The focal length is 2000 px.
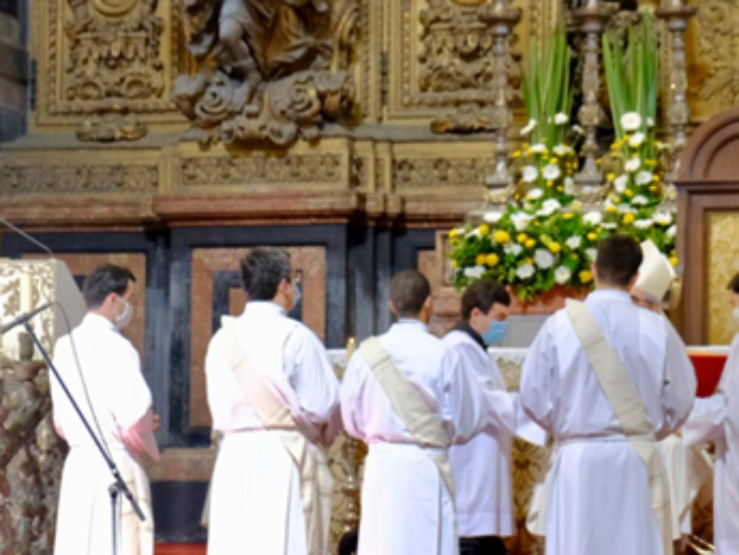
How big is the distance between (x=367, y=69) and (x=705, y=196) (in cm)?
297

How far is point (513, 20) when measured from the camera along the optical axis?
12025mm

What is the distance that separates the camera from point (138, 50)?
43.6ft

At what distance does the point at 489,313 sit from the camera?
9.66m

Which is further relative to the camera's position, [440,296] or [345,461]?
[440,296]

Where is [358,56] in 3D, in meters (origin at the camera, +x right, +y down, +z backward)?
(-0.07, -1.42, -12.92)

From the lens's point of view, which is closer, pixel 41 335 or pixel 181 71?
pixel 41 335

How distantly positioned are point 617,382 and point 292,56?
213 inches

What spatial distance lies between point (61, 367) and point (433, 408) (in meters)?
1.70

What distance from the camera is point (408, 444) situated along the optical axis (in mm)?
8309

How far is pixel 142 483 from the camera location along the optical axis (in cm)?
881

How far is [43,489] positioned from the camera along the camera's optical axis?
29.0ft

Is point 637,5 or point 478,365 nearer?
point 478,365

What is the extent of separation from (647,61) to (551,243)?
2.03 metres

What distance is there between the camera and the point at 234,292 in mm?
12607

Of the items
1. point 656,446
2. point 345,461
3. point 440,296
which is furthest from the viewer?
point 440,296

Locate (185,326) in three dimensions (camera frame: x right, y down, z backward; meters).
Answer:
(-1.16, 0.31, -12.70)

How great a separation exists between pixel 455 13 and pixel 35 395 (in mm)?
5216

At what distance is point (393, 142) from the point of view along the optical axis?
1278 centimetres

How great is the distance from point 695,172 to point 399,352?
3.19 metres

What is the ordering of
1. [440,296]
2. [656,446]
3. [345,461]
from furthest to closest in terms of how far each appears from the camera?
[440,296]
[345,461]
[656,446]

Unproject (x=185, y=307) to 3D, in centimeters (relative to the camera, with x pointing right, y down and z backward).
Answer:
(-116, 19, -1273)

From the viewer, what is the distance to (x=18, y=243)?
43.5 feet
